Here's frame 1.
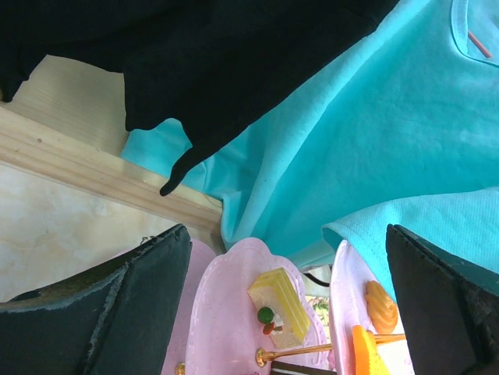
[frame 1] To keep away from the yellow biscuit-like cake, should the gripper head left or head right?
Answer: left
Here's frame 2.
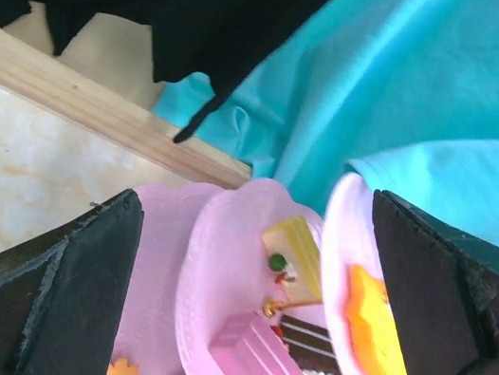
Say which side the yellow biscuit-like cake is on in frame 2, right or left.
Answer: right
